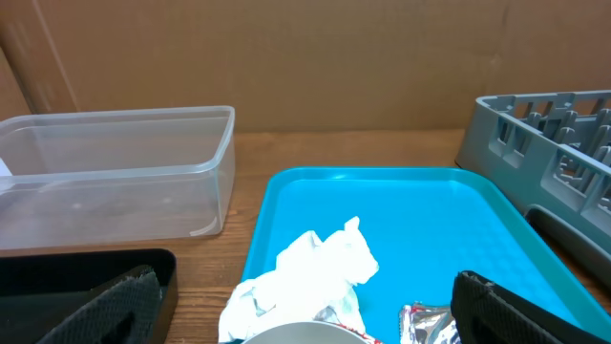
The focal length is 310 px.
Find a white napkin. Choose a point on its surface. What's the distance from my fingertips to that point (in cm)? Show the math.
Where the fingertips would meet: pixel (304, 282), depth ≈ 9.5 cm
White napkin: pixel (304, 291), depth ≈ 23.9 cm
Forward = object depth − fingertip depth = 23.9 − 9.5 = 14.4 cm
Right of the fingertips ≈ -0.1 cm
Down from the fingertips ≈ 5.8 cm
Distance = √(forward² + right² + down²) = √(14.4² + (-0.1)² + 5.8²) = 15.5 cm
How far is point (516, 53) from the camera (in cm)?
55.3
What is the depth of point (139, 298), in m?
0.085
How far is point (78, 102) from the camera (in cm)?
63.2
